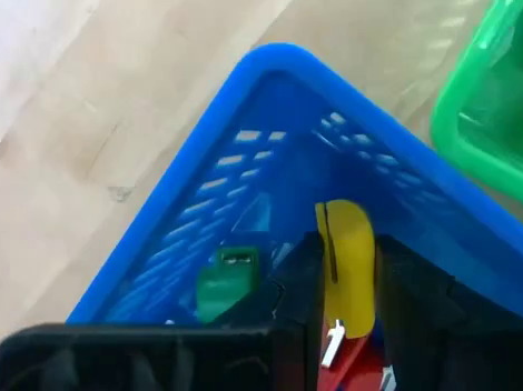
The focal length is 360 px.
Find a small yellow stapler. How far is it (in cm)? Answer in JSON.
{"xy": [345, 241], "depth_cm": 9.9}
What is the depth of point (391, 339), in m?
0.08
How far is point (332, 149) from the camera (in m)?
0.12
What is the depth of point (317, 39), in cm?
11.5
